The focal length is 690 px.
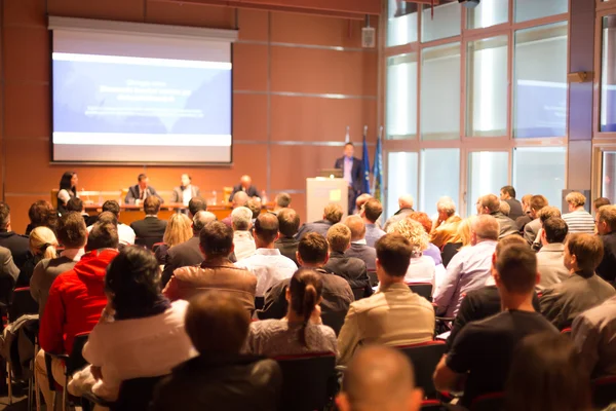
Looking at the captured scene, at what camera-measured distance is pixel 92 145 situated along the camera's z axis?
11.3 m

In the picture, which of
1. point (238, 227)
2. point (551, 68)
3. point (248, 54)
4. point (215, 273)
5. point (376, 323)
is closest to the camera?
point (376, 323)

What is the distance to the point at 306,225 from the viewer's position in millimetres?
6941

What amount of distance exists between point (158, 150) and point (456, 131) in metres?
5.19

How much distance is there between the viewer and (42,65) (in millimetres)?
11062

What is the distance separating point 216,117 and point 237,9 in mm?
1991

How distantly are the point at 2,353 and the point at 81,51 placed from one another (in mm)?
7713

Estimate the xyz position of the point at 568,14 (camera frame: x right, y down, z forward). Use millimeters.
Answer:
(3789, -2773, 10102)

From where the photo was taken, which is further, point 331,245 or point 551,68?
point 551,68

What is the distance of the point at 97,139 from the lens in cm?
1134

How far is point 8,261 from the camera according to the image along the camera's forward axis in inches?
193

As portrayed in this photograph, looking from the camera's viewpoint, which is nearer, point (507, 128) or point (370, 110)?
point (507, 128)

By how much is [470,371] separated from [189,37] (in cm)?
1032

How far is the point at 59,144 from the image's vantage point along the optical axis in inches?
440

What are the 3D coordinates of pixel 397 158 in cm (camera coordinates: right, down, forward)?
(175, -91, 1355)

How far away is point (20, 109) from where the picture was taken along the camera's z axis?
11016 mm

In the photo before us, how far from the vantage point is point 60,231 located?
407cm

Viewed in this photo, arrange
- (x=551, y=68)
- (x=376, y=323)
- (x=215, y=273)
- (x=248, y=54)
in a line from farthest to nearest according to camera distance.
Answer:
(x=248, y=54)
(x=551, y=68)
(x=215, y=273)
(x=376, y=323)

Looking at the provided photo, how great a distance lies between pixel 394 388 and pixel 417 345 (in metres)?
1.47

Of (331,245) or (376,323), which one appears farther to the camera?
(331,245)

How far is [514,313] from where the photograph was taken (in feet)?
8.48

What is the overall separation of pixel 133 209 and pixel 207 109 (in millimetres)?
2579

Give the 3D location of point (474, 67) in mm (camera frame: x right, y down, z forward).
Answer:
(2874, -2379, 11953)
